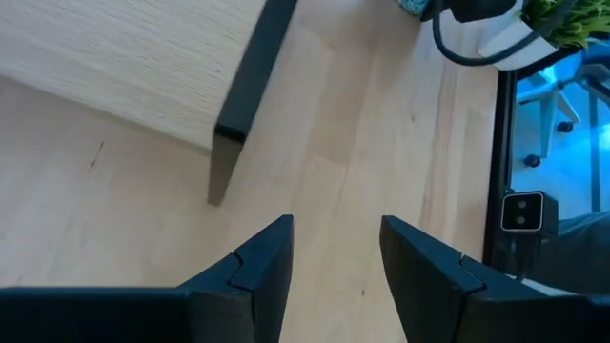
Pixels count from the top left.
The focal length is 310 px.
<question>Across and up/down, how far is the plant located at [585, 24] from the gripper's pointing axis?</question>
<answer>27.9 cm right, 9.4 cm up</answer>
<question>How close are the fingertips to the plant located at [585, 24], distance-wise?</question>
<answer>39.2 cm</answer>
